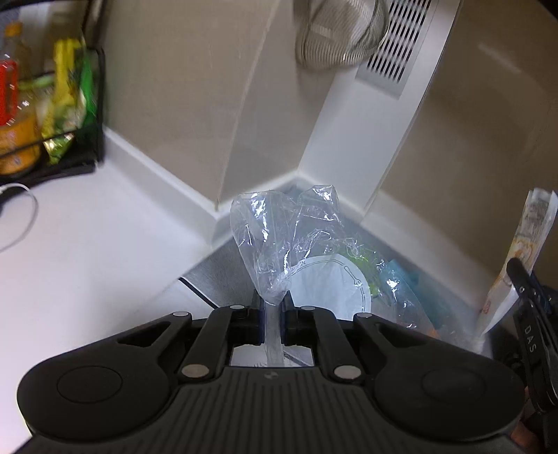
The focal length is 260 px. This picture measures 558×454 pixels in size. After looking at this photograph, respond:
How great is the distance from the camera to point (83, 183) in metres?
0.350

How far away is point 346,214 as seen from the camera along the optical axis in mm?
455

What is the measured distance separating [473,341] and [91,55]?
828 millimetres

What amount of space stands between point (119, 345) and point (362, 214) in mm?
438

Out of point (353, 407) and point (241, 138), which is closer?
point (353, 407)

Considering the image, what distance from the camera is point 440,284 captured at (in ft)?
1.334

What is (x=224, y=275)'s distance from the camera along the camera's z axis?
293 mm

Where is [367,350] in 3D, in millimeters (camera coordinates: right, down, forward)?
(29, 37, 71)

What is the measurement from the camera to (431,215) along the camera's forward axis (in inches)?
19.78

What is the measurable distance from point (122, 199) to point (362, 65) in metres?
0.440

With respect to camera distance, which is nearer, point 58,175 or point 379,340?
point 379,340

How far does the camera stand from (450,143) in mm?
421

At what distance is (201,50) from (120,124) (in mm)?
224

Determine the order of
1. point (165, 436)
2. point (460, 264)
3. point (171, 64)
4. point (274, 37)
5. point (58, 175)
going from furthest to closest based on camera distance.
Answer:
point (460, 264), point (58, 175), point (171, 64), point (274, 37), point (165, 436)

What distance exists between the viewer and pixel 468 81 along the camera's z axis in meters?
0.343

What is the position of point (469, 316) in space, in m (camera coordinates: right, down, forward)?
(0.373, 0.161, 0.368)

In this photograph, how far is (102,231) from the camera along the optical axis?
0.296 meters

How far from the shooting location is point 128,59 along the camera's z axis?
28.7 cm

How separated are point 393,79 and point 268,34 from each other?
24.0 cm

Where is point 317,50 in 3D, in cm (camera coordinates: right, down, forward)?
(5.3, -22.0, 25.3)

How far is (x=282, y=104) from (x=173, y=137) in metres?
0.149

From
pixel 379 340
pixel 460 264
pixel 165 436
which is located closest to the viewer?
pixel 165 436

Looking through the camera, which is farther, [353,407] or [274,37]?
[274,37]
